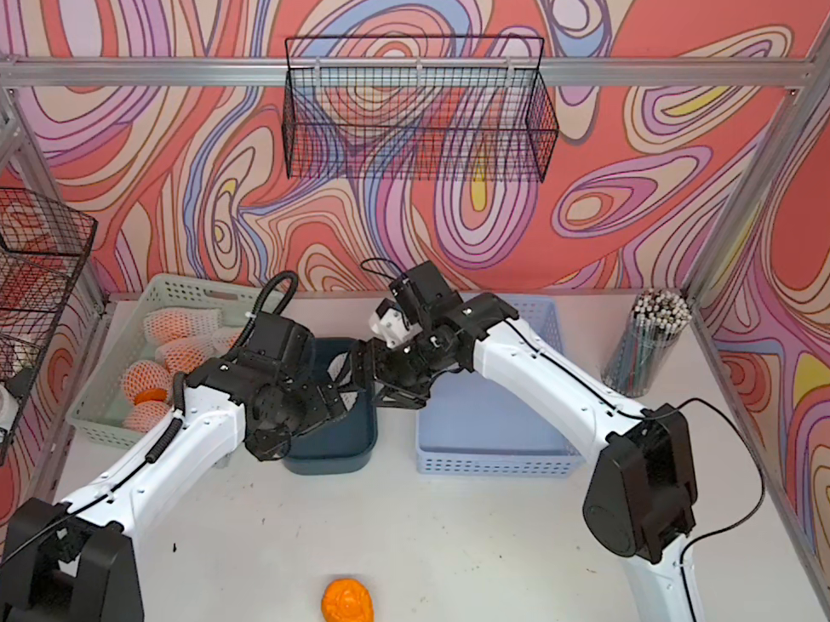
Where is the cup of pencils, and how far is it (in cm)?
(655, 320), 94.2 cm
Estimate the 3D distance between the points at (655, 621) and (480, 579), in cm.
29.4
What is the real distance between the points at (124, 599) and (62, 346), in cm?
81.1
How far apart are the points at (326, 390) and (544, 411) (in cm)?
29.4
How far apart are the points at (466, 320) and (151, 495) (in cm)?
36.9
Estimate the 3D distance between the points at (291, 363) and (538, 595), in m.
0.482
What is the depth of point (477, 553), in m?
0.898
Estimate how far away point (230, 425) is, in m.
0.585
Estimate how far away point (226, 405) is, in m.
0.585
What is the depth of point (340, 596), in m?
0.817
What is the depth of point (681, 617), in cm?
61.1
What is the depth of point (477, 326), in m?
0.669
